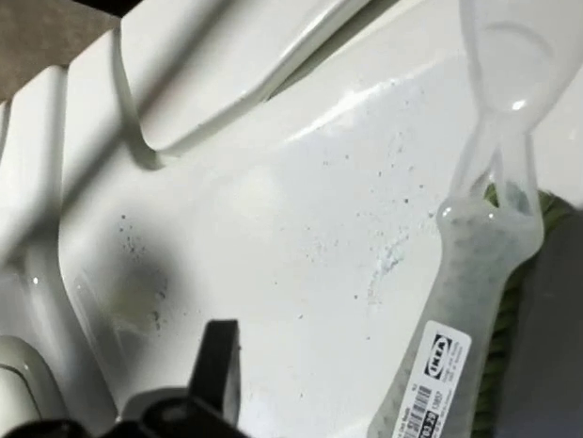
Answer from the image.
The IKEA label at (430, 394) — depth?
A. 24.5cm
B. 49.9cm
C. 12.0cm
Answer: A
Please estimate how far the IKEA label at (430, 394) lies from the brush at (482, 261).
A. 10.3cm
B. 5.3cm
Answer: B
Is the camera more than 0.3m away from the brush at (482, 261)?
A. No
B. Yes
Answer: A
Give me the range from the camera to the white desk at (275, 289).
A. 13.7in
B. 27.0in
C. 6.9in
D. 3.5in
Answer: A
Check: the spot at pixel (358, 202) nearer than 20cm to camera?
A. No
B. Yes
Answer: A
